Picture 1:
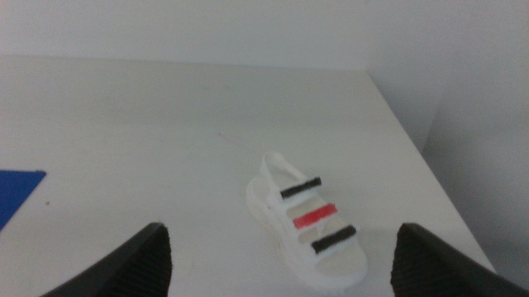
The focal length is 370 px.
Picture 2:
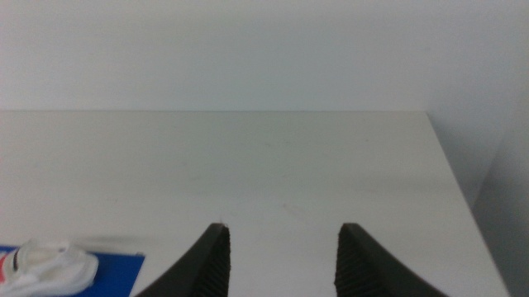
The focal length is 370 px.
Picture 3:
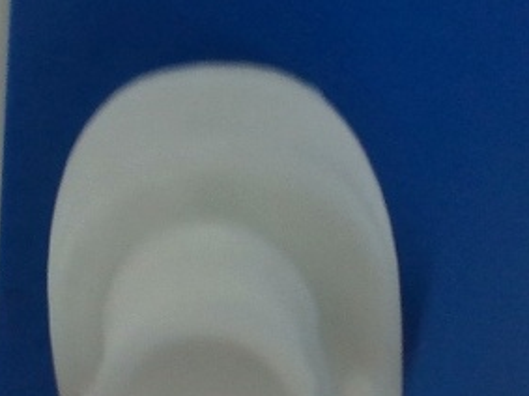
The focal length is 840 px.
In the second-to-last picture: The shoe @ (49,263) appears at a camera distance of 0.38 metres.
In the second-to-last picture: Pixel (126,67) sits 0.63 metres from the camera.
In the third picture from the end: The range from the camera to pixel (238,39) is 0.61 metres.
